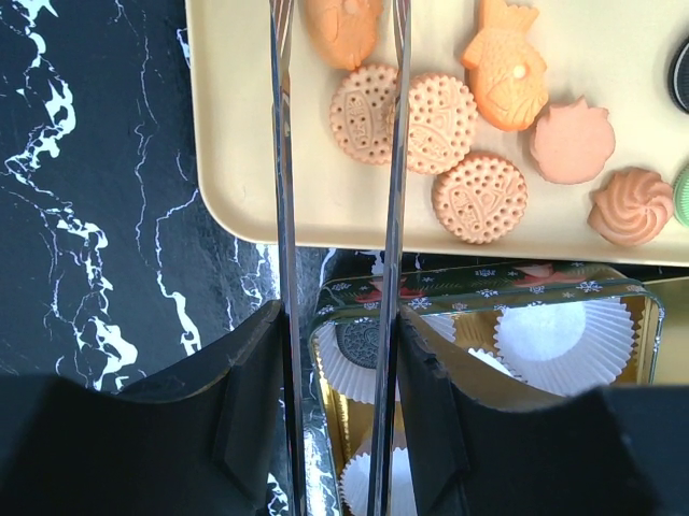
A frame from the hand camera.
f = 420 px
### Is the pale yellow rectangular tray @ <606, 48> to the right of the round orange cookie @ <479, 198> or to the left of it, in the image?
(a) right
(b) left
(a) right

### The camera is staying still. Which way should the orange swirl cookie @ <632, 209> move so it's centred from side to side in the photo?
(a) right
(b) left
(b) left

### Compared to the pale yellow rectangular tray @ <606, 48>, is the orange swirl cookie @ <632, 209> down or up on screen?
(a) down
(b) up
(a) down

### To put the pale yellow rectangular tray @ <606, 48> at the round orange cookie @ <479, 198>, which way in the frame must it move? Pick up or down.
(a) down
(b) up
(a) down

